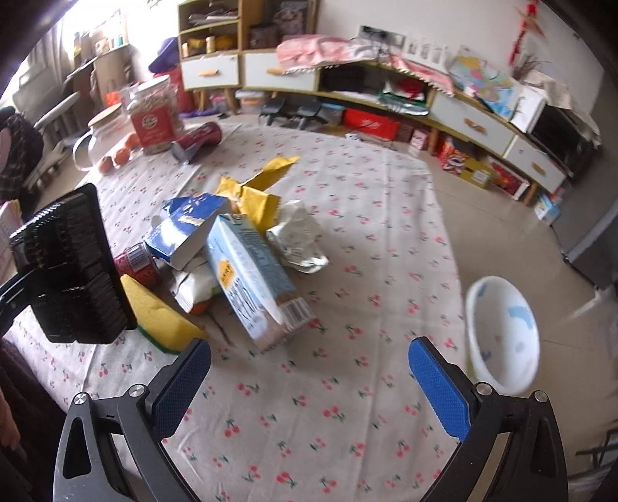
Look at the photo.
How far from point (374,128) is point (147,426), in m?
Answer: About 1.32 m
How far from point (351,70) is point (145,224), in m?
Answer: About 1.16 m
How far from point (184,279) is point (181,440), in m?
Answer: About 0.16 m
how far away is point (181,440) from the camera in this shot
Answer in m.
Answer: About 0.15 m
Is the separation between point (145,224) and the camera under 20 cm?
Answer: Nope
